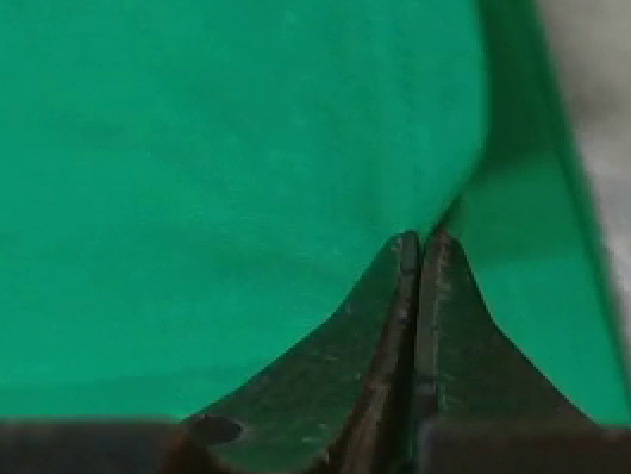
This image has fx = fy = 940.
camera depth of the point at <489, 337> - 0.10 m
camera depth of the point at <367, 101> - 0.19 m
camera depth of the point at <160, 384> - 0.24 m
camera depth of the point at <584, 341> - 0.19 m
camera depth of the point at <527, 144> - 0.18 m
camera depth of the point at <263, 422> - 0.08 m
